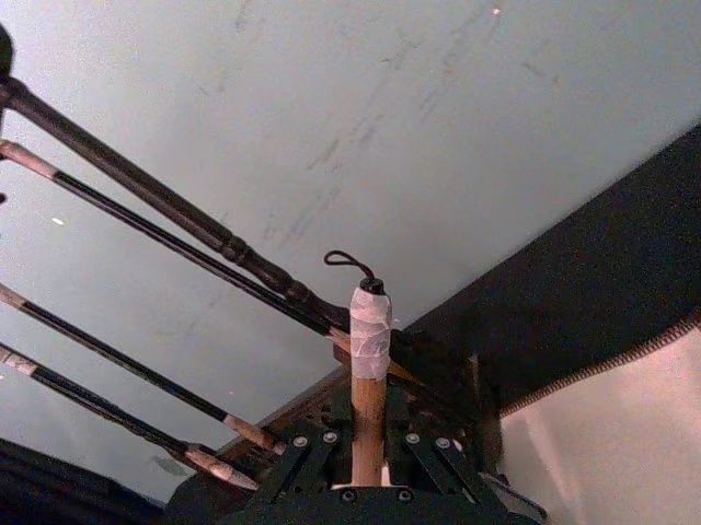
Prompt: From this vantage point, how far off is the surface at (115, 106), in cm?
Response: 36.1

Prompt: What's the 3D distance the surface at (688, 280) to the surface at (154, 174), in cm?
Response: 41.0

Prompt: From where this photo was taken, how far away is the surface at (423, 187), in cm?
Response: 36.1

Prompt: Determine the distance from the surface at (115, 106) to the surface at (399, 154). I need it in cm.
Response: 24.2

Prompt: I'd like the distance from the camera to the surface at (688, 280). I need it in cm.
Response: 23.1

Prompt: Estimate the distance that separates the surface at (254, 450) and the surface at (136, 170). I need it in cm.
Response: 25.3

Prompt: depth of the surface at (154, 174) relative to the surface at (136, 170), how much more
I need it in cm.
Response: 19.1

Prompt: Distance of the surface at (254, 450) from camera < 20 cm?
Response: No.

